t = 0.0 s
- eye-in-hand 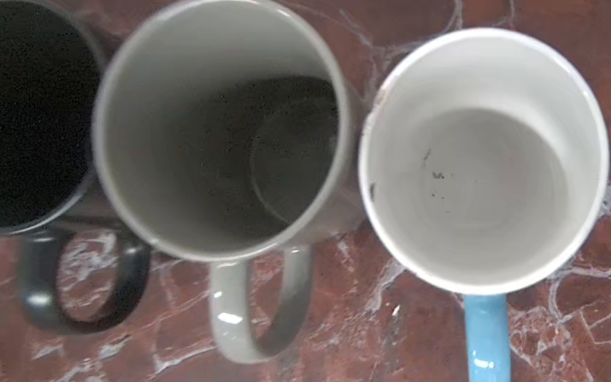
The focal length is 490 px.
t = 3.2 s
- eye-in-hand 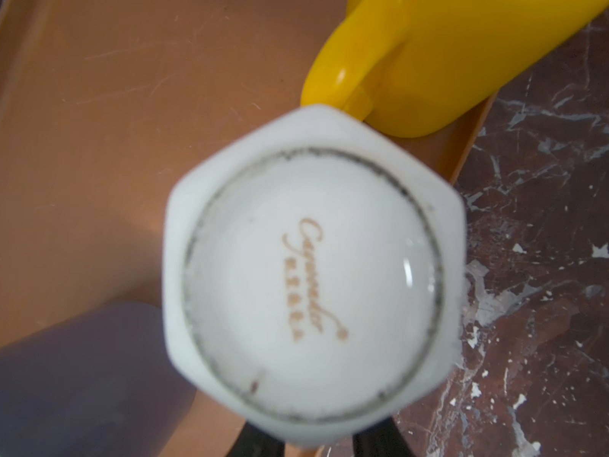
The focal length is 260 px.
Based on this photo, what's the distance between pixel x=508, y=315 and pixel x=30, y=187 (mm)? 308 mm.
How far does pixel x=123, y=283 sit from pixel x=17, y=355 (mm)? 63 mm.
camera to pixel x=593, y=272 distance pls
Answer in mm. 149 mm.
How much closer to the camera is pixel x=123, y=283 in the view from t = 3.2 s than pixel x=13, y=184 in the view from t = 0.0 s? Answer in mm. 79 mm.
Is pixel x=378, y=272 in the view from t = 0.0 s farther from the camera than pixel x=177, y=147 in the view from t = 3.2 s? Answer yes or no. Yes.
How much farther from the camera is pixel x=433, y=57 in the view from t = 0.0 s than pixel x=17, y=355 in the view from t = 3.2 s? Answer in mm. 54 mm.
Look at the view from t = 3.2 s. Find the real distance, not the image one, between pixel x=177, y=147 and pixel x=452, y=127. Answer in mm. 165 mm.
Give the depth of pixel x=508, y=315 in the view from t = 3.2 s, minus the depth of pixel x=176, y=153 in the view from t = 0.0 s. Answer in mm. -55 mm.
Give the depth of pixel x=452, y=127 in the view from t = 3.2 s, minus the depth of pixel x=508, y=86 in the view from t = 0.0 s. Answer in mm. -27 mm.
